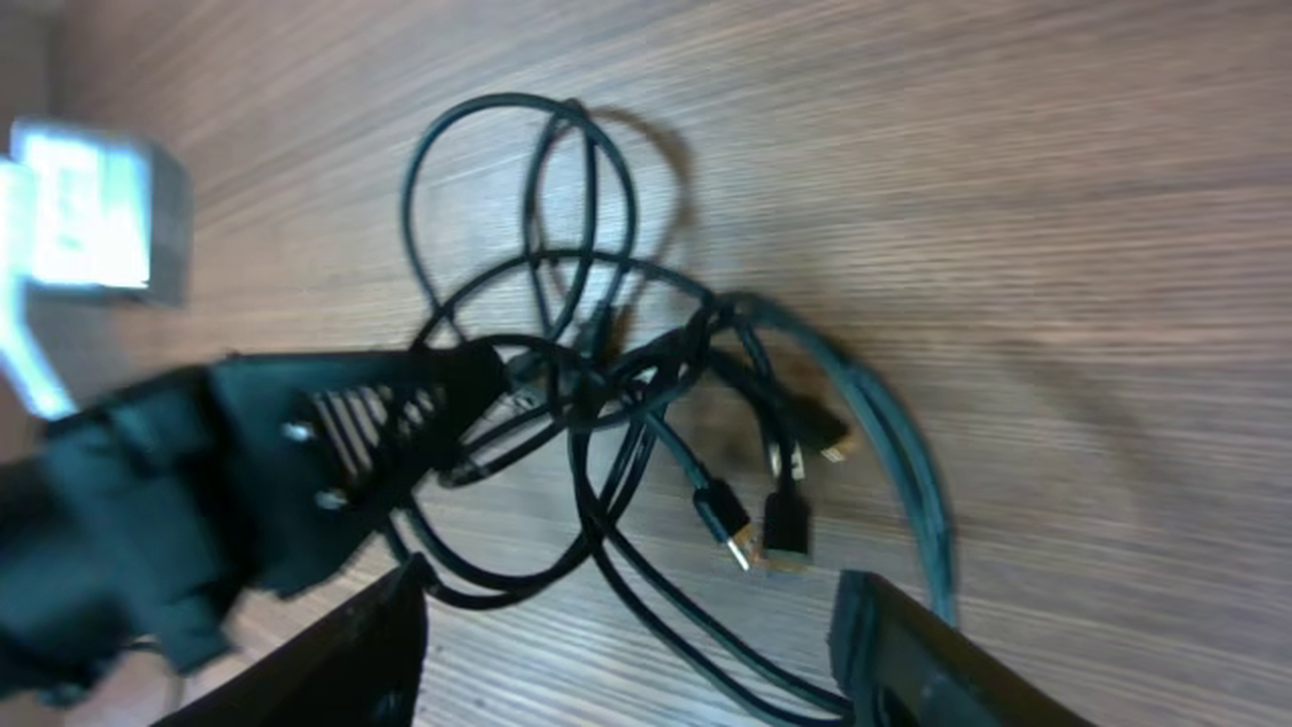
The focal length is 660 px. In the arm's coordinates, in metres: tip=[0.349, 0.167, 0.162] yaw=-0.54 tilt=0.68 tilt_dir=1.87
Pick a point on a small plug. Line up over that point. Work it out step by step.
Small plug: at (715, 501)
Going straight down, the gripper lands at: (882, 461)
Error right in the picture ≈ -0.063 m
Error up in the picture ≈ -0.021 m
Picture right, in the arm's axes = (cos(yaw), sin(yaw)) = (cos(-0.54), sin(-0.54)) = (0.858, -0.514)
Picture up, in the arm's axes = (-sin(yaw), cos(yaw)) = (0.514, 0.858)
Move = error right × picture right + error up × picture up = -0.063 × (0.858, -0.514) + (-0.021) × (0.514, 0.858) = (-0.065, 0.014) m
New position = tip + move = (0.349, 0.167) + (-0.065, 0.014) = (0.284, 0.181) m
Length of the move = √((-0.065)² + 0.014²) = 0.066 m
Lined up before moving (within 0.02 m)? 0.066 ≥ 0.02, so no
